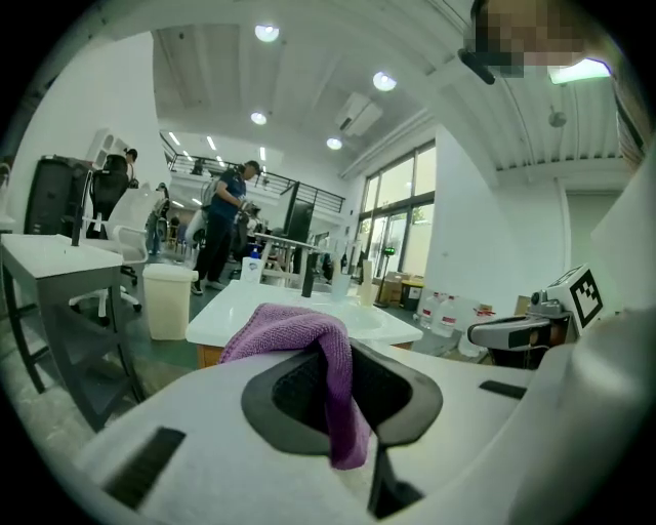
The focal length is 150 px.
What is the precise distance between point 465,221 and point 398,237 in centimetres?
192.0

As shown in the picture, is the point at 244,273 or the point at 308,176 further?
the point at 308,176

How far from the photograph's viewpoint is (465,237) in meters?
2.195

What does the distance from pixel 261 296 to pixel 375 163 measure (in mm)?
6357

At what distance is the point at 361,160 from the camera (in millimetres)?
5255

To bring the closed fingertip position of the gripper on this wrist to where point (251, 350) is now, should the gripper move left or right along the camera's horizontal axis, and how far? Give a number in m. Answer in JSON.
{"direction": "left", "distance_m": 0.055}

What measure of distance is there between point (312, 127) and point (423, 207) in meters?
5.013

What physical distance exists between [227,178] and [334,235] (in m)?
5.694

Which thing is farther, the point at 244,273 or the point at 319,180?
the point at 319,180

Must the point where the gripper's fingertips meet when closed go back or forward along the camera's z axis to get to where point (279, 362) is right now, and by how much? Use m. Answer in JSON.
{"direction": "back", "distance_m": 0.042}

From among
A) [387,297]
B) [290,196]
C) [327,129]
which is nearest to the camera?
[290,196]

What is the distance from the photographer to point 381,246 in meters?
4.510

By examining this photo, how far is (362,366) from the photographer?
79 mm

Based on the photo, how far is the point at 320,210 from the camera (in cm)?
637.2

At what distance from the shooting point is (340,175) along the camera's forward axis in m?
6.518

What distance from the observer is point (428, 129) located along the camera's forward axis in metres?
3.010

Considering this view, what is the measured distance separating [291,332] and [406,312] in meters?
3.028

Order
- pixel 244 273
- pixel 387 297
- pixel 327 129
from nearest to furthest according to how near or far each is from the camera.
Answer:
pixel 244 273 → pixel 387 297 → pixel 327 129

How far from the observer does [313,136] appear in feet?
17.224

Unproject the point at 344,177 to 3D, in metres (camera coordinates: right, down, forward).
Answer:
(0.520, -3.908, 6.672)

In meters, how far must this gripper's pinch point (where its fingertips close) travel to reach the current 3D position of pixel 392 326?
0.436

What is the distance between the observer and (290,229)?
5.055 feet

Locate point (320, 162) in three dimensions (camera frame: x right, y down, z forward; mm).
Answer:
(-580, -4323, 6047)

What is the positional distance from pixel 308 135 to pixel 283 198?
6.026m

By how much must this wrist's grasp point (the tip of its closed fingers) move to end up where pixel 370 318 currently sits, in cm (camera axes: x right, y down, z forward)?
(12.3, 14.8, 41.8)

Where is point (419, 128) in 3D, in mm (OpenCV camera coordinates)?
(2347, -3649, 3127)

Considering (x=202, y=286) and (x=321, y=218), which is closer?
(x=202, y=286)
